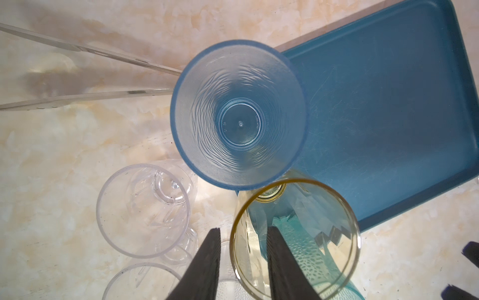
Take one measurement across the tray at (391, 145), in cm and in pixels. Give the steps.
Physical size ≈ 28.0 cm
Opposite edges: (347, 24), (421, 202)
Size in pixels = √((421 - 347)² + (202 - 24)²) = 193 px
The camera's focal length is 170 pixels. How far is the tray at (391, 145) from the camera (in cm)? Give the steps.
Depth = focal length · physical size / size in pixels = 170 · 28.0 / 193 = 24.7 cm
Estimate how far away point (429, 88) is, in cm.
25.2
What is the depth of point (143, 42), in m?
0.22
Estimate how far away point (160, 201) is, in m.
0.24
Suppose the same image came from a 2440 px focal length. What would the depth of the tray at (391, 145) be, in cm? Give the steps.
Depth = focal length · physical size / size in pixels = 2440 · 28.0 / 193 = 354.0 cm
